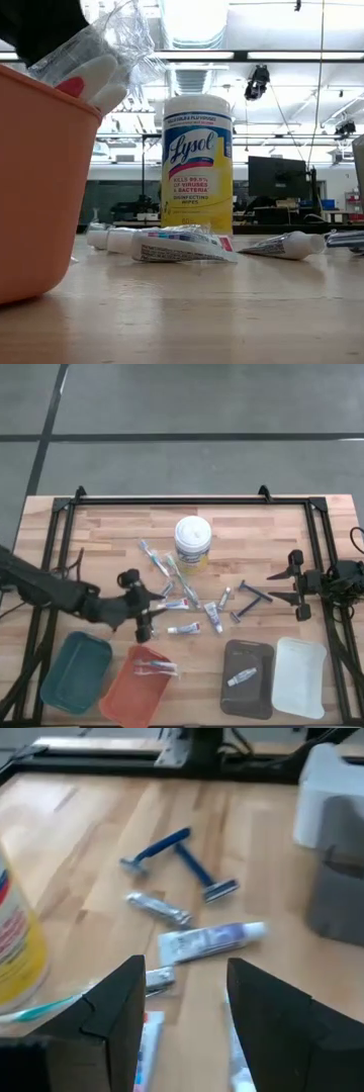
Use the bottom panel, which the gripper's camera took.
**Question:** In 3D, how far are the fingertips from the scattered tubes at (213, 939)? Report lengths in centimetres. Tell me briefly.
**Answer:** The gap is 20.0 cm.

